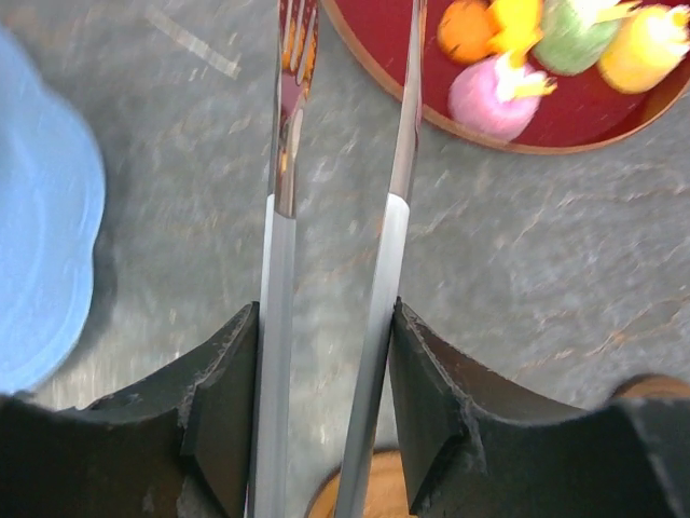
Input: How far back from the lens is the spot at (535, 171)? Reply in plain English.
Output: It's 32.8 centimeters away.
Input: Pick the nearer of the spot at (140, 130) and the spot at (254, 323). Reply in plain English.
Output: the spot at (254, 323)
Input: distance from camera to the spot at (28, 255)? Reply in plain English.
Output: Roughly 25.7 centimeters.
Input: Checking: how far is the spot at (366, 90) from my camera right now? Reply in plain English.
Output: 31.1 centimeters, roughly.
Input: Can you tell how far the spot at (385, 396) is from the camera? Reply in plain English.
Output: 29.1 centimeters or so.
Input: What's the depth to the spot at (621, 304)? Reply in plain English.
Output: 32.9 centimeters from the camera.
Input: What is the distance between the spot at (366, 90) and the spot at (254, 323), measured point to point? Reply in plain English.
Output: I get 22.8 centimeters.
